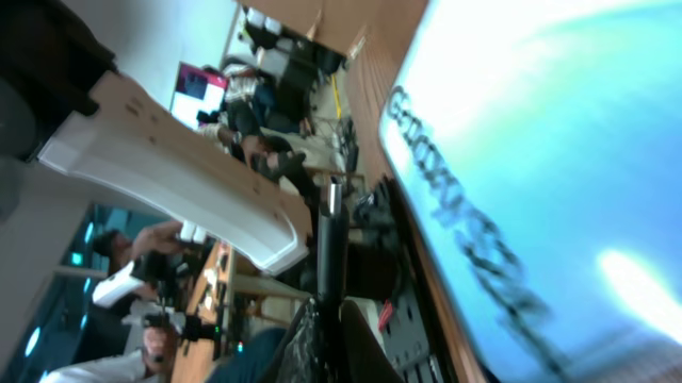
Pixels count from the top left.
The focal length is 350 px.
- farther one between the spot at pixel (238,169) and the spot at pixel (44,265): The spot at pixel (44,265).
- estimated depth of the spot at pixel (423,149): 8 cm.
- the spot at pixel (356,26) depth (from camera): 76 cm.
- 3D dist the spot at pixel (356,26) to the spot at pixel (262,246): 63 cm.
